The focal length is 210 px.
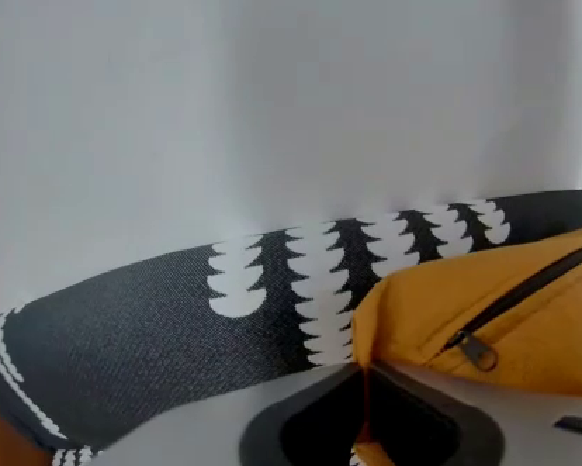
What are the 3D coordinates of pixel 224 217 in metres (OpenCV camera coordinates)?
(-0.054, -0.013, 0.175)

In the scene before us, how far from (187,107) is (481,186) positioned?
10.71 inches

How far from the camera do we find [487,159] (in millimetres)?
151

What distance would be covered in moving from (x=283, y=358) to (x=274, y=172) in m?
0.14

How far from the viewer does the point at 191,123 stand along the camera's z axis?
13.6 cm

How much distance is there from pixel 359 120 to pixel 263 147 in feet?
0.23

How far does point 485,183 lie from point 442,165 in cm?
7.2

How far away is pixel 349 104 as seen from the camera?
0.13m

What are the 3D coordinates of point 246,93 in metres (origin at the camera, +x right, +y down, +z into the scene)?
(-0.031, -0.088, 0.128)

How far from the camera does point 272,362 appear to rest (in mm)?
139

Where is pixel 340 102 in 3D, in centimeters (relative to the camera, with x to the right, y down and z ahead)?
(3.0, -9.0, 13.2)

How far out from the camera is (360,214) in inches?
7.14

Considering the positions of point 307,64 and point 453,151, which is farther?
point 453,151

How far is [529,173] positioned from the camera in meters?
0.16

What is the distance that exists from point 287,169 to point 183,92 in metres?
0.09

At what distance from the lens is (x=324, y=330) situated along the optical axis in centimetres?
14.3

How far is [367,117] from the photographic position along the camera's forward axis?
137 mm

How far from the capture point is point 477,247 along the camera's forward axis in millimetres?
152

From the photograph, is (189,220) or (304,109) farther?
(189,220)

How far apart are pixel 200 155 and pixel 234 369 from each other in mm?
153
